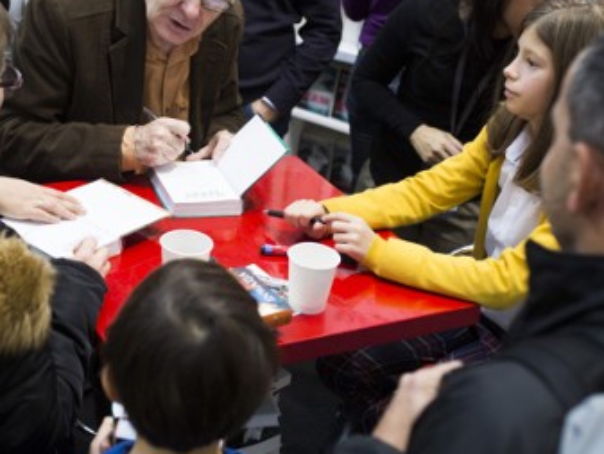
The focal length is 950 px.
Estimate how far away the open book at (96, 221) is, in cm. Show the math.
Edge pixels: (3, 221), (167, 212)
Physical size ≈ 34.0 cm
Apparent size = √((167 - 3)² + (221 - 212)²) = 164 px
Depth = focal length × physical size / apparent size = 950 × 34.0 / 164 = 197.0 cm
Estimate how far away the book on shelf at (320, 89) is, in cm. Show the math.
Edge pixels: (333, 62), (325, 116)
Physical size ≈ 27.3 cm
Apparent size = √((333 - 325)² + (116 - 62)²) = 55 px
Depth = focal length × physical size / apparent size = 950 × 27.3 / 55 = 471.5 cm
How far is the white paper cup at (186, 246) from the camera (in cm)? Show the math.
Edge pixels: (159, 246), (214, 242)
Physical size ≈ 10.8 cm
Apparent size = √((214 - 159)² + (246 - 242)²) = 55 px
Depth = focal length × physical size / apparent size = 950 × 10.8 / 55 = 186.5 cm
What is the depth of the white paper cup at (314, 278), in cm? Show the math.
Edge pixels: (313, 242), (313, 315)
Physical size ≈ 13.6 cm
Apparent size = 315 - 242 = 73 px
Depth = focal length × physical size / apparent size = 950 × 13.6 / 73 = 177.0 cm
